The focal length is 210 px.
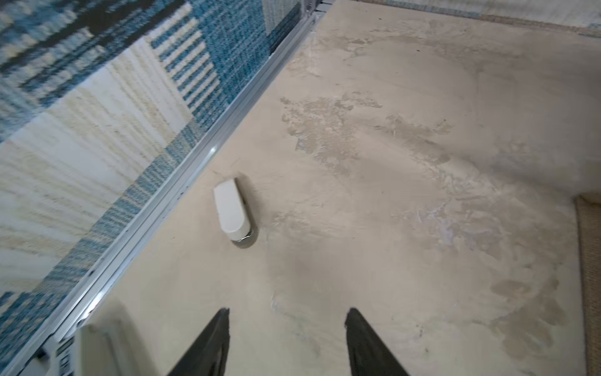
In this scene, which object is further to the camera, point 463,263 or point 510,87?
point 510,87

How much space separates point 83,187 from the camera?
218mm

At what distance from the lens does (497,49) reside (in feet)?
0.88

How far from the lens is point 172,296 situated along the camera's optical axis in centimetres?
19.6

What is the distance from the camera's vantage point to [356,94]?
10.50 inches

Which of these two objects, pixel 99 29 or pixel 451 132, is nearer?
pixel 99 29

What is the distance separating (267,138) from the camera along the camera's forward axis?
25.6 cm

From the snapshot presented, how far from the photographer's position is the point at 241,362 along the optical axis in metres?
0.17

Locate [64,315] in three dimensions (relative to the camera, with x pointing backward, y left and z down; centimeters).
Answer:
(-21.8, 24.0, 12.8)

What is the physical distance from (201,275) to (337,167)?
17.1 cm

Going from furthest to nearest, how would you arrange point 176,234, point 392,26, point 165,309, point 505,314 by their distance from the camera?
point 392,26 → point 176,234 → point 165,309 → point 505,314

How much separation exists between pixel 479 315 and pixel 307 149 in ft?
0.67

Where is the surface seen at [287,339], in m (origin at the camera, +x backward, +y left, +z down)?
(-0.172, 0.006, 0.119)

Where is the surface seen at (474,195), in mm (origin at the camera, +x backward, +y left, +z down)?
(-200, -172, 10)

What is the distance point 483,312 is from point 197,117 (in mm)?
370

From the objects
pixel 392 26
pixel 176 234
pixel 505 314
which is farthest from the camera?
pixel 392 26

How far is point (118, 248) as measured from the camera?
0.820ft

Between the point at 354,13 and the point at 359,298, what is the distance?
38.2cm

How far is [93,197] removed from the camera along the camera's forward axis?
0.23 m

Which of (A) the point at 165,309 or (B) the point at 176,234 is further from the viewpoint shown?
(B) the point at 176,234

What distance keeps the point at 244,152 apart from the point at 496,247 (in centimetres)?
25.9

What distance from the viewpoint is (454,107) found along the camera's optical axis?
0.24 m

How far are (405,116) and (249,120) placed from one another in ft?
0.62
